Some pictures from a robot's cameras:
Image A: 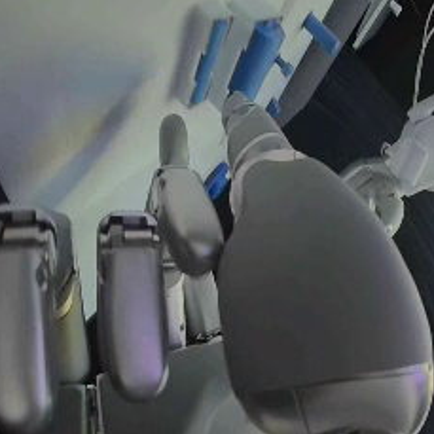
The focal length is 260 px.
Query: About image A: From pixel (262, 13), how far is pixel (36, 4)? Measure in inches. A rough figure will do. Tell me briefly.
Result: 5 inches or so.
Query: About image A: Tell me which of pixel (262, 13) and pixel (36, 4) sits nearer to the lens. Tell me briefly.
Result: It looks like pixel (36, 4) is nearer.
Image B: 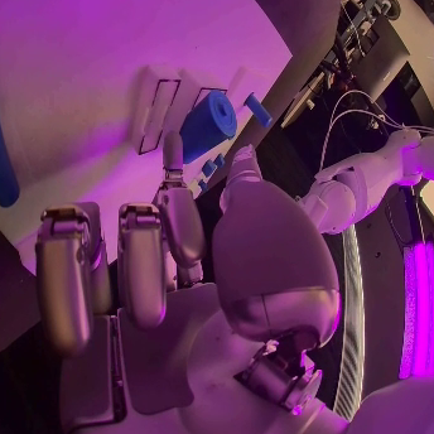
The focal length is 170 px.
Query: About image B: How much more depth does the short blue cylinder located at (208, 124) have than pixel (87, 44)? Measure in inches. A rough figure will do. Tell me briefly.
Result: The short blue cylinder located at (208, 124) is 3 inches farther back.
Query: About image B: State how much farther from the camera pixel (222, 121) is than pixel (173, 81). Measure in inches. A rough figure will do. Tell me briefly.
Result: I'd say 1 inch.
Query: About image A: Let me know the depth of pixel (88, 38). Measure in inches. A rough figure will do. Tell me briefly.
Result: Pixel (88, 38) sits about 3 inches away.
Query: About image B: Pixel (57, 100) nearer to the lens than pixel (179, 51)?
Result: Yes.
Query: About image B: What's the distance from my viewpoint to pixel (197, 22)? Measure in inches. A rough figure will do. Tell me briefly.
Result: It's roughly 3 inches from the lens.
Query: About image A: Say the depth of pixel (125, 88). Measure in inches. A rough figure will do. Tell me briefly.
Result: It's 5 inches away.
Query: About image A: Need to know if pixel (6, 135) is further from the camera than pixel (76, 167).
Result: No.
